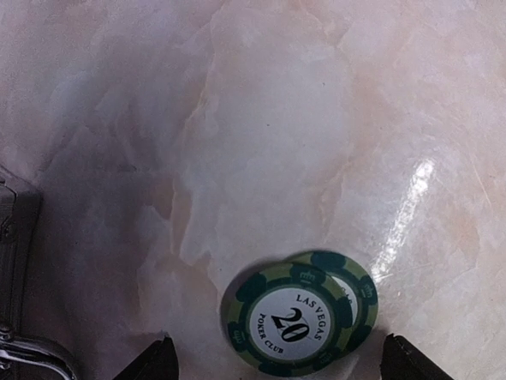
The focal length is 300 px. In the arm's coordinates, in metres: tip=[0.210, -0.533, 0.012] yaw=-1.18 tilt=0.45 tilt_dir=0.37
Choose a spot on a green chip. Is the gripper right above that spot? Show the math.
Green chip: pixel (288, 321)
Where the gripper would land: (278, 356)
Gap right in the picture ~ 0.004 m
Gap up in the picture ~ 0.015 m
Picture right, in the arm's axes = (cos(yaw), sin(yaw)) = (cos(-1.18), sin(-1.18)) = (0.381, -0.925)
Picture up, in the arm's axes = (-sin(yaw), cos(yaw)) = (0.925, 0.381)
Move = gap right * picture right + gap up * picture up = 0.004 * (0.381, -0.925) + 0.015 * (0.925, 0.381) = (0.015, 0.002) m
Goal = tip + move = (0.210, -0.533) + (0.015, 0.002) = (0.225, -0.531) m
Distance to move = sqrt(0.015**2 + 0.002**2) = 0.015 m
Lined up (within 0.02 m)? 0.015 < 0.02, so yes
